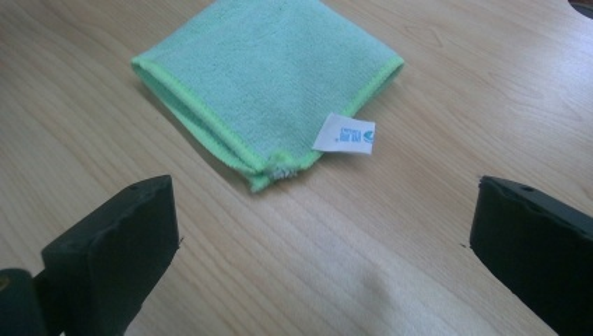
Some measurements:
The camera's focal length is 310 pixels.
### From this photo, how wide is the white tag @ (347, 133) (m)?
0.018 meters wide.

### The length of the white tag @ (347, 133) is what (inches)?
I make the white tag @ (347, 133) about 1.1 inches.

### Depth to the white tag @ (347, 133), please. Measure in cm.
Its depth is about 16.1 centimeters.

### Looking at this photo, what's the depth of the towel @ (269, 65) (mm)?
Roughly 180 millimeters.

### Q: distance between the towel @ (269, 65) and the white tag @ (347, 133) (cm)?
roughly 6.4 centimeters

